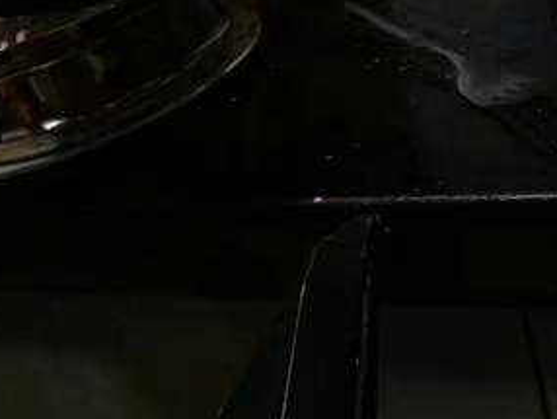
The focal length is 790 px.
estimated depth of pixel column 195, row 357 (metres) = 0.397
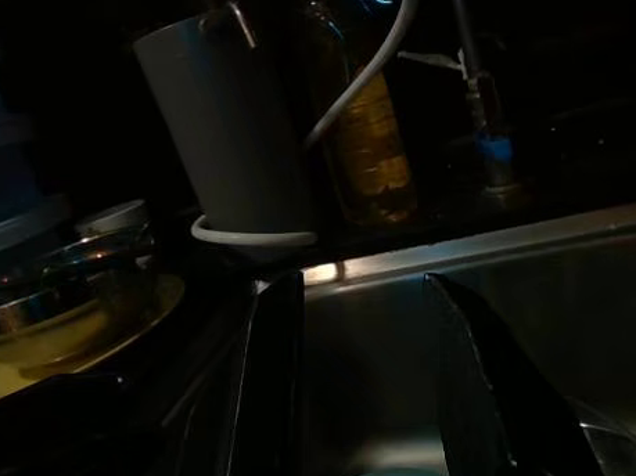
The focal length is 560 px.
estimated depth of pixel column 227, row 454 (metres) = 0.064
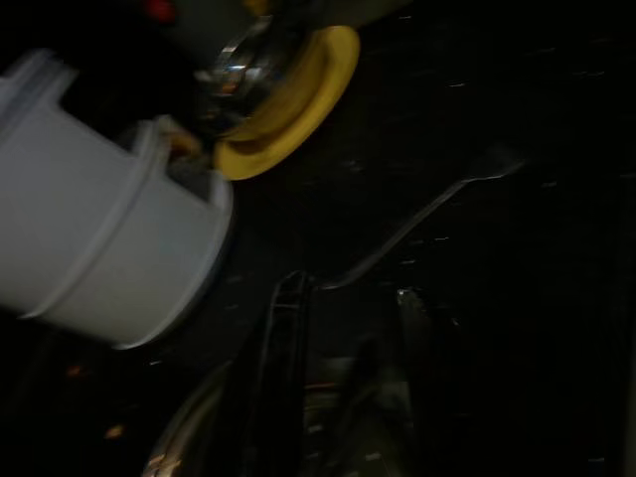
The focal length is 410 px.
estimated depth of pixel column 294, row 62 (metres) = 0.420
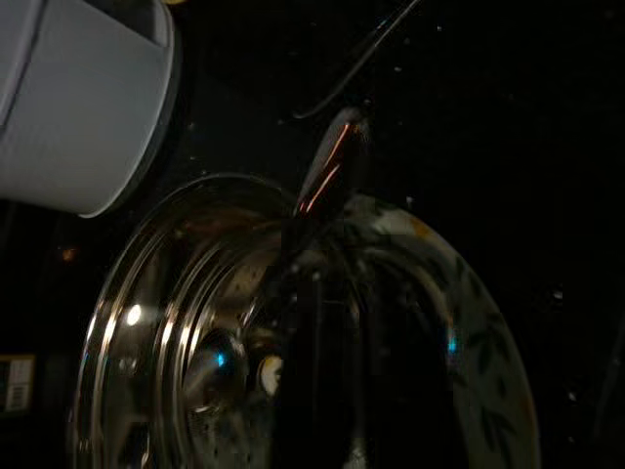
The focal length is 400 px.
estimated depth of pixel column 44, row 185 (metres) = 0.344
